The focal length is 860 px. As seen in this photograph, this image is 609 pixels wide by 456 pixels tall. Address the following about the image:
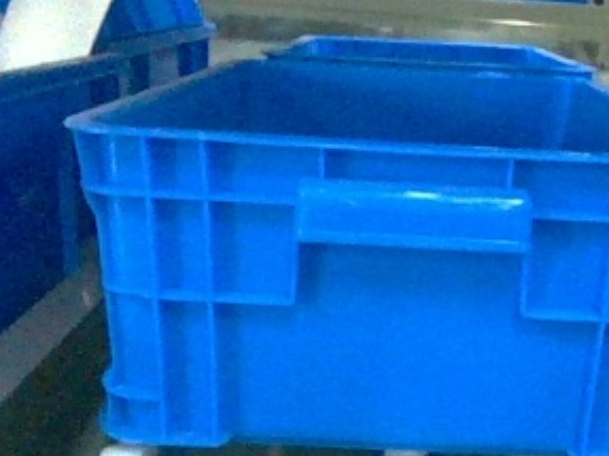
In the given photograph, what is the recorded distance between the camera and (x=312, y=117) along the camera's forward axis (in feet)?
2.62

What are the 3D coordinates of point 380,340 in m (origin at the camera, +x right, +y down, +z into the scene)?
(0.037, 0.054, 0.409)

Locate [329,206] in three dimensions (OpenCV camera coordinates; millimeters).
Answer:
(12, -9, 377)

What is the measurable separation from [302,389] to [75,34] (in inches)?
17.08

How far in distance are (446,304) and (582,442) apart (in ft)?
0.34

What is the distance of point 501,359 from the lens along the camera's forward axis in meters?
0.40

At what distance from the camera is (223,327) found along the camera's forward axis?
416 mm

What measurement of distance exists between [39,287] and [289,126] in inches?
11.56

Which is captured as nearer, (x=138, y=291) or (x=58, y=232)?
(x=138, y=291)

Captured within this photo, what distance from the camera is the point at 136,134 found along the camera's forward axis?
389 millimetres

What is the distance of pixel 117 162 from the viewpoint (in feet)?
1.31

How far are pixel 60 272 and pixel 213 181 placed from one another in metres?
0.28

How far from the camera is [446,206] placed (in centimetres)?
36.9

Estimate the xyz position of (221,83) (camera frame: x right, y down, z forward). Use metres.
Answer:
(-0.061, -0.109, 0.694)

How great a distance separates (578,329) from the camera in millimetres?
393

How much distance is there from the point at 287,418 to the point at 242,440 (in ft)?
0.09

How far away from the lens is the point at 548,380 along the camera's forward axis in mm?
404

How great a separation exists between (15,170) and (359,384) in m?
0.27

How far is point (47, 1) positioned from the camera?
0.76 meters
